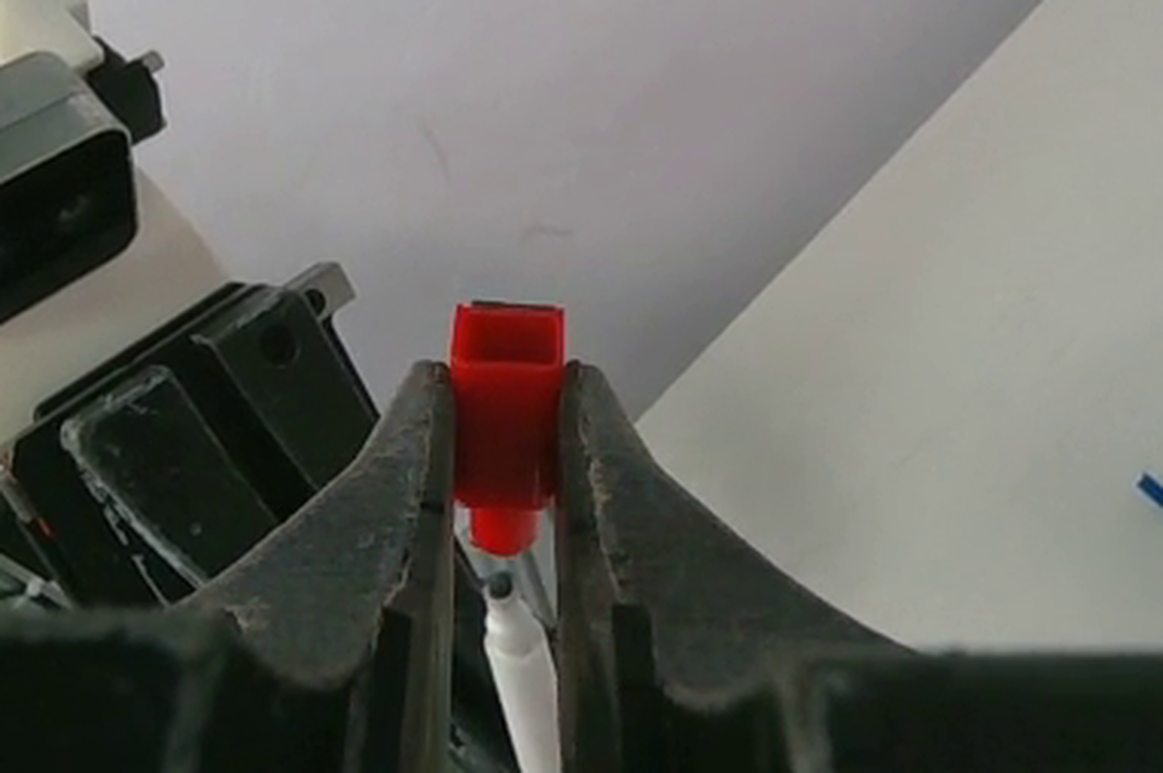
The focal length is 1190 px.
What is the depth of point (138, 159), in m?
0.772
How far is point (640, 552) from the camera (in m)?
0.088
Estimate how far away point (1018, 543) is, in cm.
50.5
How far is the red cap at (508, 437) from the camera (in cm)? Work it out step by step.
Real span ~ 3.0 cm
Edges: (508, 305), (508, 555)
Span in the image = 555 - 305 = 250 px
Depth = focal length * real span / span in the image = 1190 * 3.0 / 250 = 14.3 cm
